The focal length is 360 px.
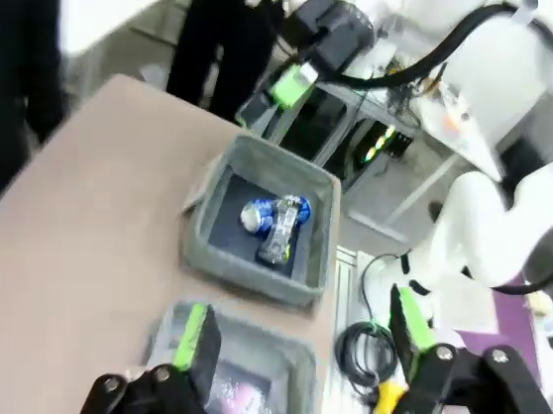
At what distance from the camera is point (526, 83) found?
2511mm

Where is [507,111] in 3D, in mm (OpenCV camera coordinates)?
(2118, -892, 2745)

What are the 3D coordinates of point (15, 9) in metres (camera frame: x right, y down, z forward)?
(-0.352, -0.266, 0.335)

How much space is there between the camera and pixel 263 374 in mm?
480

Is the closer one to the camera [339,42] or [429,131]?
[339,42]

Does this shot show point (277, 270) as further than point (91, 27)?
No

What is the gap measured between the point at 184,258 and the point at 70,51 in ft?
1.999

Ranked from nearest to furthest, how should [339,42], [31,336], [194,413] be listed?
1. [194,413]
2. [339,42]
3. [31,336]

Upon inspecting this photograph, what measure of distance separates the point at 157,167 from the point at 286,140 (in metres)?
1.433

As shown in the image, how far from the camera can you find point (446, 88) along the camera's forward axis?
222.6cm

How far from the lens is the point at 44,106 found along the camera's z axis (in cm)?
53.9

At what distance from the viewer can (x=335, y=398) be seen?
2.159ft

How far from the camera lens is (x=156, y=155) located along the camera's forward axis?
2.135 ft

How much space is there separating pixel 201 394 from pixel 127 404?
2.6 centimetres

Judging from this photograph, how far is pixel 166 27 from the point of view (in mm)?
2578

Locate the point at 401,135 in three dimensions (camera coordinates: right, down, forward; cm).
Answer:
(63.5, -36.8, 172.9)

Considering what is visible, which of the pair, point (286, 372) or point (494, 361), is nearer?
point (494, 361)

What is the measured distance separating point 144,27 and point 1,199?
2571 mm

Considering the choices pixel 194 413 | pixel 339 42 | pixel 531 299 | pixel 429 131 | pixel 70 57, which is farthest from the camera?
pixel 429 131

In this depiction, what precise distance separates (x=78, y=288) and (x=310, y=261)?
0.393m

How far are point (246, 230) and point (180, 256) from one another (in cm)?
13.2

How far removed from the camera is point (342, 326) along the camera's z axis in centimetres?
77.8

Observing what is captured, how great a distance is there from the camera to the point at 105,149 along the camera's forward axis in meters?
0.604
